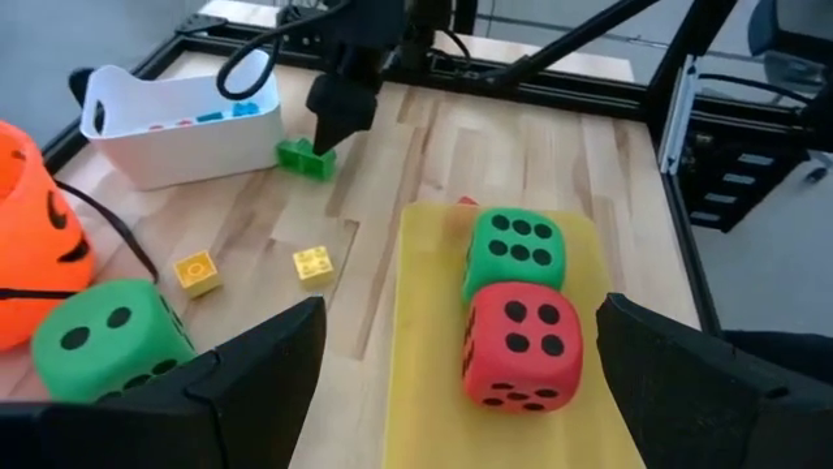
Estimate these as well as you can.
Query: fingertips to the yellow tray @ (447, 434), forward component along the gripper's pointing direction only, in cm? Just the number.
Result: 17.0
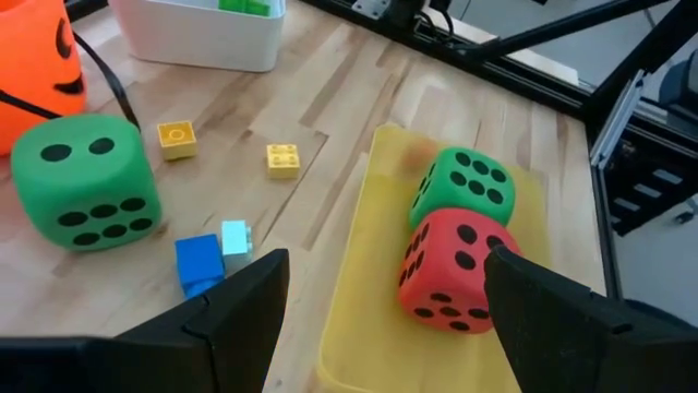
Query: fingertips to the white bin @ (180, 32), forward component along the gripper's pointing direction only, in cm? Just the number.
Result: 35.4
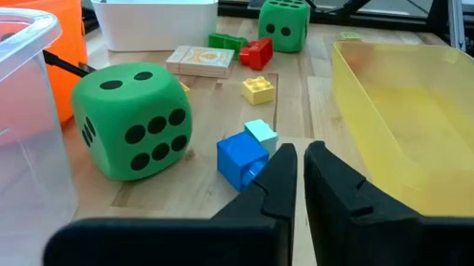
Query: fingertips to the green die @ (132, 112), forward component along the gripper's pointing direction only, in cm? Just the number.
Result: 12.0
